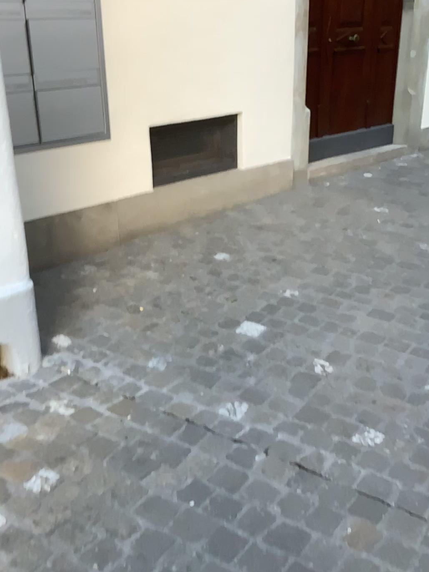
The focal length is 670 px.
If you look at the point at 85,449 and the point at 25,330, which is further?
the point at 25,330

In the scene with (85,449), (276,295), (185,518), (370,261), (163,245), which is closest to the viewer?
(185,518)

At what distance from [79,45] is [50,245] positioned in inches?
40.2

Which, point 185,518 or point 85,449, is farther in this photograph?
point 85,449

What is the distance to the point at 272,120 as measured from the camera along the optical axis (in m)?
4.57

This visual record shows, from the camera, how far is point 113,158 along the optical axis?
3653 millimetres

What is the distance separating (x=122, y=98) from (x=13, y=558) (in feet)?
8.41

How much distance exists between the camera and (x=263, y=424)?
7.40ft

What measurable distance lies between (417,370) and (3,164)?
66.9 inches

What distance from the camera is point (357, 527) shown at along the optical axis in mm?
1794

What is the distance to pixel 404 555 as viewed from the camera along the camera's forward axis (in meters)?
1.70

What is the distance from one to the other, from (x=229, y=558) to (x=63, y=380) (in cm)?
109

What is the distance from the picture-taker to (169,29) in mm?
3739

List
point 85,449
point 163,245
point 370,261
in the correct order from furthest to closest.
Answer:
point 163,245, point 370,261, point 85,449

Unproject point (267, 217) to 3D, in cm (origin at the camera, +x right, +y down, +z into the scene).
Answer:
(34, -44, 430)

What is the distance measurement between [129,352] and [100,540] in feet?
3.45

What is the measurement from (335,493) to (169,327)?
1207 millimetres

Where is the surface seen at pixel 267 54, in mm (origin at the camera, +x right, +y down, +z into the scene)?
(342, -1508, 4366)

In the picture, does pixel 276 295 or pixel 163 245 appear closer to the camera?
pixel 276 295

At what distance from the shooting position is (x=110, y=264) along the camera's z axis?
11.7 feet

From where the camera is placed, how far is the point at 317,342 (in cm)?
276

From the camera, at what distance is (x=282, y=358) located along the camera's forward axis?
266 centimetres

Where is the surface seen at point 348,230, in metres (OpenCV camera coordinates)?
(0.81, -0.34, 4.05)
